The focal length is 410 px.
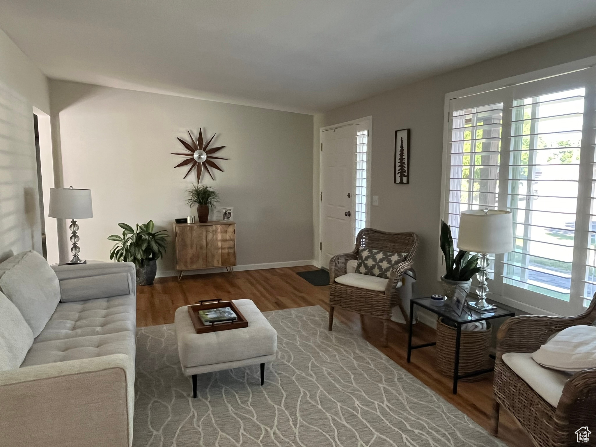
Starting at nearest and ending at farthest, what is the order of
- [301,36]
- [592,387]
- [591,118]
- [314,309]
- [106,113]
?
[592,387] < [591,118] < [301,36] < [314,309] < [106,113]

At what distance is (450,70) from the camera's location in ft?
11.3

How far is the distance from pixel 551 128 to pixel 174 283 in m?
4.41

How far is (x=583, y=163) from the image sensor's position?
243cm

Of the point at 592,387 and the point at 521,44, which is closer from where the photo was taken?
the point at 592,387

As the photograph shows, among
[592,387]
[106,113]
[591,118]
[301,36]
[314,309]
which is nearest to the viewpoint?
[592,387]

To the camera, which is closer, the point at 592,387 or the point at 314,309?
the point at 592,387

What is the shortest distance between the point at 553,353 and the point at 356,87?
3148 mm

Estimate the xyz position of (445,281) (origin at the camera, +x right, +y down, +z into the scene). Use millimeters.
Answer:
(1085, 428, 3021)

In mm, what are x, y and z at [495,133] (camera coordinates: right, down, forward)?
(1469, -670, 3047)

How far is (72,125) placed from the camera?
16.4 ft

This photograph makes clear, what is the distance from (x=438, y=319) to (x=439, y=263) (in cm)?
75

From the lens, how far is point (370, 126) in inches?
183

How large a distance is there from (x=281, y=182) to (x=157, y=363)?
11.7 feet

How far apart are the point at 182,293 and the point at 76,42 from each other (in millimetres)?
2816

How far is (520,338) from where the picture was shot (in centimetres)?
218

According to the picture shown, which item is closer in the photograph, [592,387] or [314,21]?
[592,387]

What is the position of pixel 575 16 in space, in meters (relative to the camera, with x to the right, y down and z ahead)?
(1.53, -1.14, 2.26)

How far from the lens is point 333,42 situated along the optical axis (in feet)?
9.80

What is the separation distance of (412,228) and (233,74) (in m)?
2.37

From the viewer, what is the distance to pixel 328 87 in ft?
14.4

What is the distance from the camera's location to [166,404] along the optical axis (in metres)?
2.54

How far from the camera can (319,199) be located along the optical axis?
6156mm
